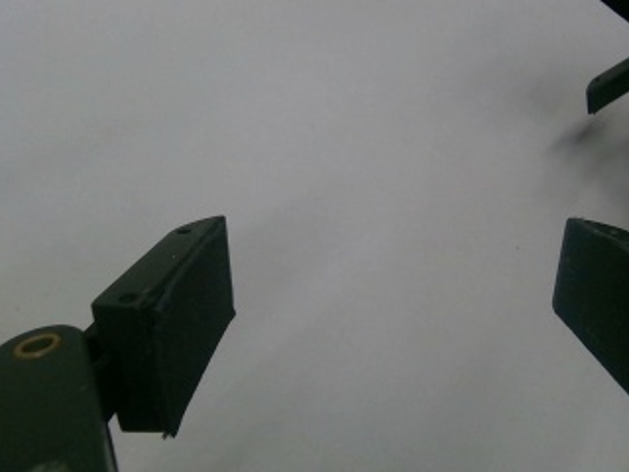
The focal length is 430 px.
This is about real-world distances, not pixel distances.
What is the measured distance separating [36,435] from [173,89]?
21.4 cm

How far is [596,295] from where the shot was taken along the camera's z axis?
84mm

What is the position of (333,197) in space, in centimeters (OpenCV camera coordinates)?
(1.0, -2.0, 22.8)

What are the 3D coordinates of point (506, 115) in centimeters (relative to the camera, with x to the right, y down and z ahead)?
(14.0, -8.8, 30.1)

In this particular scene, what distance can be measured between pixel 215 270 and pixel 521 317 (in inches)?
7.50

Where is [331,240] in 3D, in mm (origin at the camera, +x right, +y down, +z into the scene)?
(9, 3, 216)

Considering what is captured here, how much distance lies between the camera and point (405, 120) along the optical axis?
0.27 meters

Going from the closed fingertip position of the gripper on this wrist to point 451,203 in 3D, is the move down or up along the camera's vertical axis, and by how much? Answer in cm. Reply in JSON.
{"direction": "up", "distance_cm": 2.1}

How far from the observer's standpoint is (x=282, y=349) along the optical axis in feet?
0.61

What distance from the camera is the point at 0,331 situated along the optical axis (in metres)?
0.17

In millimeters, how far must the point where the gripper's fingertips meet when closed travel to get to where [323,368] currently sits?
96

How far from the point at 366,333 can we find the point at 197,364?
125 millimetres

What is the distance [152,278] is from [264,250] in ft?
0.42

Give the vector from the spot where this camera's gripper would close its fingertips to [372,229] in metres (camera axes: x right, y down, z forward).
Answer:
(0.012, -0.006, 0.114)

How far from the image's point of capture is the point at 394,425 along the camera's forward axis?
18.2 cm

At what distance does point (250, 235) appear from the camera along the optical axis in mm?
207

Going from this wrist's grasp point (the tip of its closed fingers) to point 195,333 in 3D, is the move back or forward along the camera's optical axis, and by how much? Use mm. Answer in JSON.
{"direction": "back", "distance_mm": 27}

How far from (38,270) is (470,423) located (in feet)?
0.64

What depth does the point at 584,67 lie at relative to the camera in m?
0.36

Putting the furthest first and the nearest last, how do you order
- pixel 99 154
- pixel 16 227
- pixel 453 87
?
pixel 453 87, pixel 99 154, pixel 16 227

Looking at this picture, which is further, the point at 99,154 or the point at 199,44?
the point at 199,44

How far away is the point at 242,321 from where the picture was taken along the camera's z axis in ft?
0.62

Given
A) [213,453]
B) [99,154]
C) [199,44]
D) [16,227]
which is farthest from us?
[199,44]

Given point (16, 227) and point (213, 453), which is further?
point (16, 227)

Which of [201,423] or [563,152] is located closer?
[201,423]

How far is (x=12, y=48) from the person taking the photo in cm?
22.4

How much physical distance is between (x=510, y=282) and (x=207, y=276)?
0.642 feet
